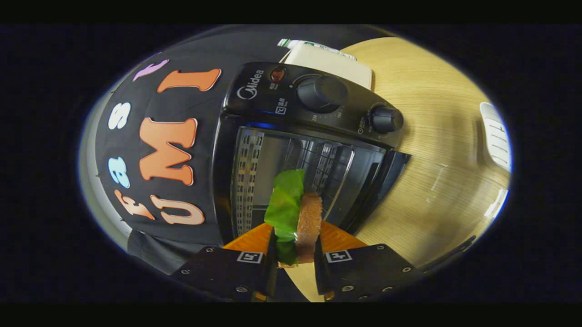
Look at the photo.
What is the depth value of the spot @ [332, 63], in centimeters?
16.2 centimetres
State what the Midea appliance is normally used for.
It is normally used for baking, toasting or heating food.
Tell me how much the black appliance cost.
I can't tell what the appliance cost from the photo.
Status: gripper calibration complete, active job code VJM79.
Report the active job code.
The active job code is VJM79.
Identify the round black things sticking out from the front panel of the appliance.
They are control knobs.
